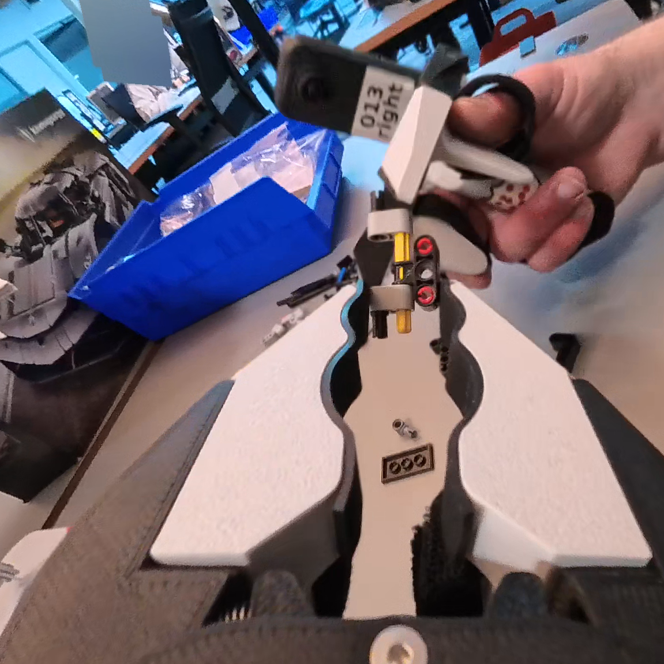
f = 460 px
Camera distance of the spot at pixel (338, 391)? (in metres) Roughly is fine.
About 0.10 metres from the camera.
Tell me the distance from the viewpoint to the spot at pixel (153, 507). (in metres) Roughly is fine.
0.07 metres or so.
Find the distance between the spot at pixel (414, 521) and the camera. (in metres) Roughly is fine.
It's roughly 0.23 metres from the lens.
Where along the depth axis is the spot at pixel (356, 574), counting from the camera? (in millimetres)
Estimated at 235 millimetres.
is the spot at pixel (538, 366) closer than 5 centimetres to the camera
No
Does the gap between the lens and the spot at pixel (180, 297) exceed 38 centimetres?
Yes
